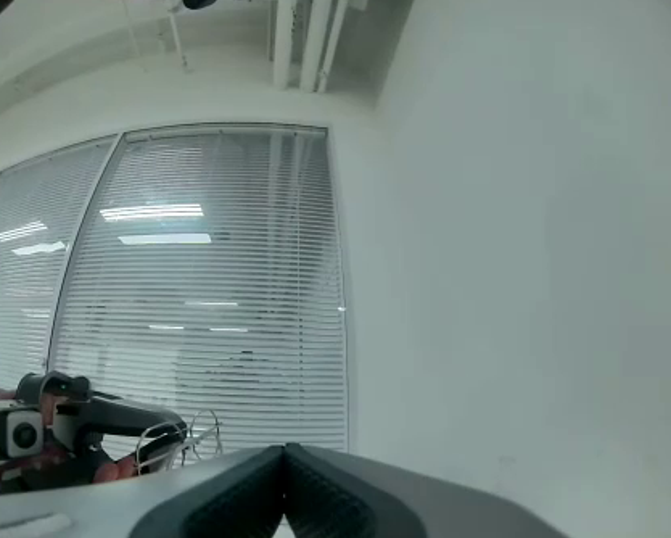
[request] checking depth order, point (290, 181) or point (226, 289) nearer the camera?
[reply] Point (226, 289)
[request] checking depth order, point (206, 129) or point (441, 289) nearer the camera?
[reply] Point (441, 289)
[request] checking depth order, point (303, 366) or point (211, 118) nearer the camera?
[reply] Point (303, 366)
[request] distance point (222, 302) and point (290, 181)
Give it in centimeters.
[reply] 55.7 centimetres
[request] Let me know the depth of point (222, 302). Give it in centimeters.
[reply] 68.4 centimetres
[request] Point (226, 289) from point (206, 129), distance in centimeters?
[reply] 81.9 centimetres
